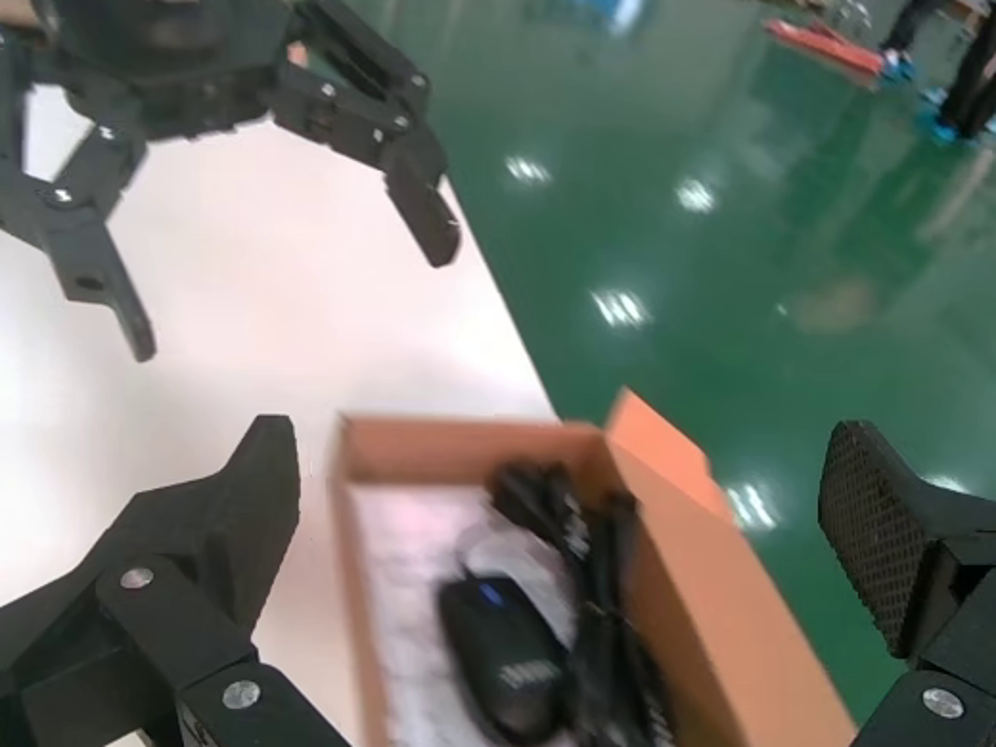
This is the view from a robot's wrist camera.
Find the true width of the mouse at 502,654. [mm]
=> I'd say 56 mm.
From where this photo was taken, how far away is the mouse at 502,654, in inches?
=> 17.2 in or so.
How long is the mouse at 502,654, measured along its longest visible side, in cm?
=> 9.7 cm, roughly.
